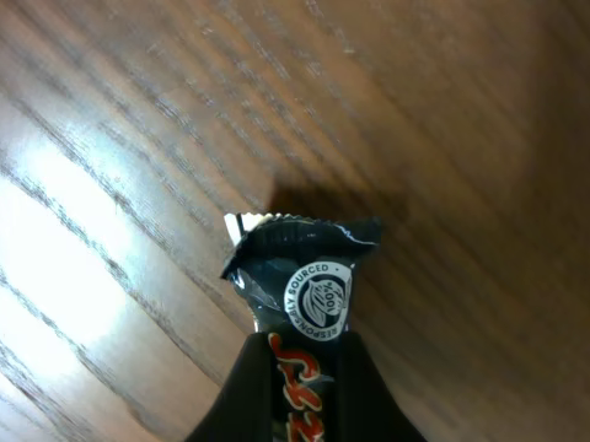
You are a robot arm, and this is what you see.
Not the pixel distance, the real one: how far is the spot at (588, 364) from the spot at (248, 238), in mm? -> Best guess: 101 millimeters.
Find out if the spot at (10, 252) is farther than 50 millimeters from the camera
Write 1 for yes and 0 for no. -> 1
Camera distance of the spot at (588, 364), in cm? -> 10.9 centimeters or so.
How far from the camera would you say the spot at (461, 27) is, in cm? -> The depth is 8.5 centimeters.
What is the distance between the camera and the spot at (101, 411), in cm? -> The camera is 11.4 centimeters from the spot at (101, 411).
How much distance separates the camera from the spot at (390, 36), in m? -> That's 0.086 meters.
